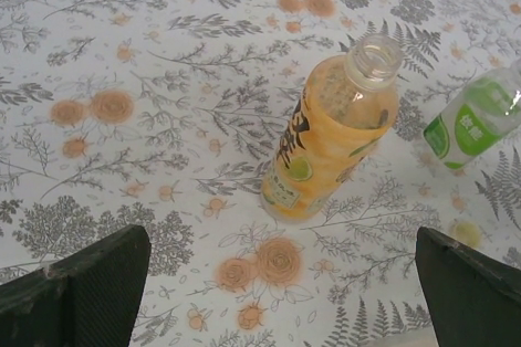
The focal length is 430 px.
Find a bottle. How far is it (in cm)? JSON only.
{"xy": [348, 104], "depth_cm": 25.8}
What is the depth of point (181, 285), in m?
0.369
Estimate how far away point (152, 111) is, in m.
0.433
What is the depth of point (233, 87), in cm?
46.8
